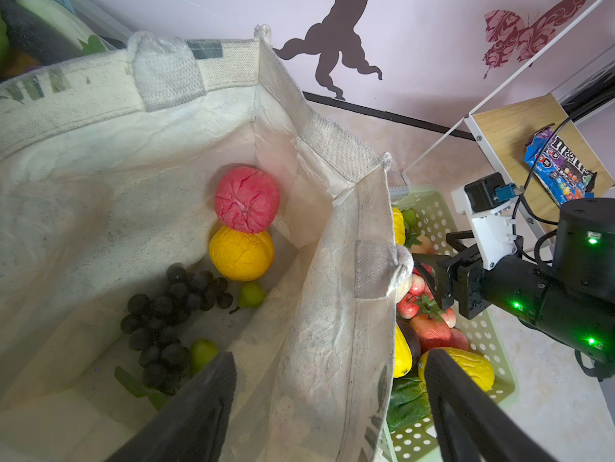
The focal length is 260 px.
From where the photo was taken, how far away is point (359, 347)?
0.552 feet

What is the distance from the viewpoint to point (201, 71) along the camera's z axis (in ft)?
0.561

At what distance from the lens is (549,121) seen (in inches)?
16.58

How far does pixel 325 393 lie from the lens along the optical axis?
0.175 m

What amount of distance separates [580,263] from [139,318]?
0.402 meters

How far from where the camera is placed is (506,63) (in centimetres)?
48.8

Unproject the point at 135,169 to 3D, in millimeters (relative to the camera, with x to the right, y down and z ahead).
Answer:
(-125, -43, 199)

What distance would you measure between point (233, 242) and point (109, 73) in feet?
0.581

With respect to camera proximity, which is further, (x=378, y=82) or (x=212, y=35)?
(x=378, y=82)

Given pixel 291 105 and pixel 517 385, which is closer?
pixel 291 105

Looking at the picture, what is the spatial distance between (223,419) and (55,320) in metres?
0.215

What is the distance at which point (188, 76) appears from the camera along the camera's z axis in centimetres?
16.9

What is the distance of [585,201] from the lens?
8.08 inches

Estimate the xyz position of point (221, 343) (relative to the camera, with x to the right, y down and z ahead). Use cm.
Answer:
(-10.0, 12.4, 32.3)

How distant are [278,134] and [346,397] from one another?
7.51 inches

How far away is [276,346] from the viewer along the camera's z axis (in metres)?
0.285

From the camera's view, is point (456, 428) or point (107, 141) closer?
point (456, 428)

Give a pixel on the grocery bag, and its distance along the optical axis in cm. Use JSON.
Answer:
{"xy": [75, 208], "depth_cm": 18.0}
